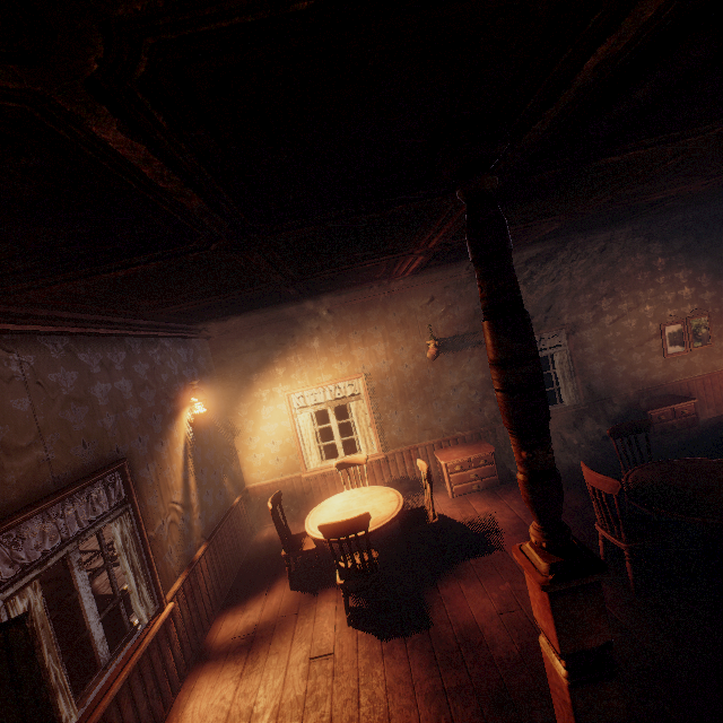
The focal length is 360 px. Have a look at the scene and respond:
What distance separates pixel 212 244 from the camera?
2504mm

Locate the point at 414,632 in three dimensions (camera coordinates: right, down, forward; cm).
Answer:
(55, 281, 375)

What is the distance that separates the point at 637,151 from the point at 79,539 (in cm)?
529

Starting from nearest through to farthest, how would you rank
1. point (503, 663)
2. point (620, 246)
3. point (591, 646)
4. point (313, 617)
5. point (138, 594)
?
point (591, 646) < point (503, 663) < point (138, 594) < point (313, 617) < point (620, 246)

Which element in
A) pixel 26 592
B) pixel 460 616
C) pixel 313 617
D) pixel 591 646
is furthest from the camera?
pixel 313 617

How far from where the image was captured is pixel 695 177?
3.98 meters

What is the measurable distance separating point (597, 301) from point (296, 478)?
6682 millimetres

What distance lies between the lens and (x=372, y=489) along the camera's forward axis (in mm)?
5551

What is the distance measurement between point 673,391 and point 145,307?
9063 millimetres

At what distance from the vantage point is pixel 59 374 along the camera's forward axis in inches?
126

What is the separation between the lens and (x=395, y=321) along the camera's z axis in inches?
269

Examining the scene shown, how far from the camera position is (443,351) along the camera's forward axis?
6.89 meters

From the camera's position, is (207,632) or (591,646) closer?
(591,646)

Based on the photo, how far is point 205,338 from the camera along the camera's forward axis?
21.5 ft

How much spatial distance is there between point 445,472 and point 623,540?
2968mm

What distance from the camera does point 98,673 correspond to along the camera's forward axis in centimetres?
290

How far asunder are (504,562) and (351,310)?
459 cm

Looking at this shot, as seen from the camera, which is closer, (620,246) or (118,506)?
(118,506)

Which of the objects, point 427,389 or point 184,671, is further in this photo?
point 427,389

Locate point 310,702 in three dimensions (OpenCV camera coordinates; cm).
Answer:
(-46, 308, 327)

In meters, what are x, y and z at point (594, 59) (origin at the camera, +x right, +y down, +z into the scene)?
(0.94, -1.21, 1.45)

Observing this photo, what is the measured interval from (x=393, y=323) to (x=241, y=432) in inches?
140

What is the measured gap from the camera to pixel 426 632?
12.2ft
